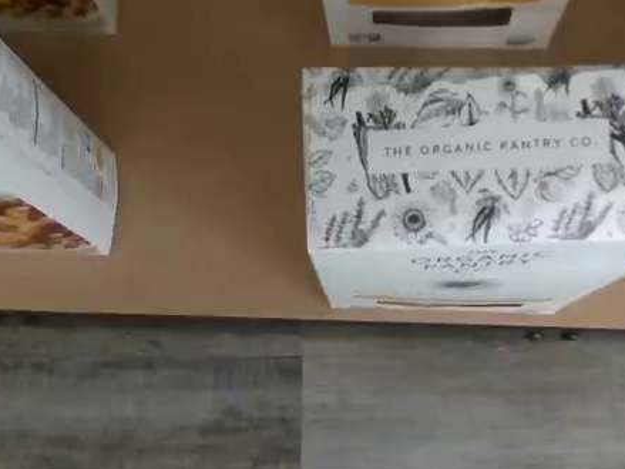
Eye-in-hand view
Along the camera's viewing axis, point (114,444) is 53 centimeters out.
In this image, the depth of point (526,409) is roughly 51 centimeters.
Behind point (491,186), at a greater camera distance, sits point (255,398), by 25 centimeters.
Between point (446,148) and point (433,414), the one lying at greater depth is point (433,414).
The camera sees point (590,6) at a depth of 49 centimeters.
